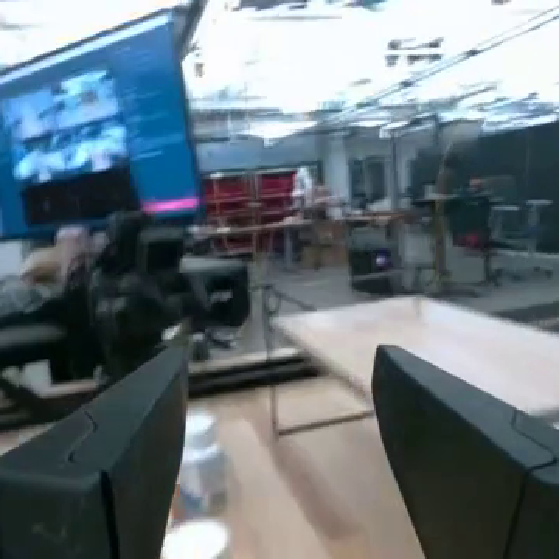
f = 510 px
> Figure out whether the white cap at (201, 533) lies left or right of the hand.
left
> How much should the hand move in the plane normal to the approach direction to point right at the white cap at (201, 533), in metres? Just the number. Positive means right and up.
(-0.043, -0.304)
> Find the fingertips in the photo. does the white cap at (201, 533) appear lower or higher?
lower
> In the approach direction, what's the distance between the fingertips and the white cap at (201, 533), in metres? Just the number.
0.242
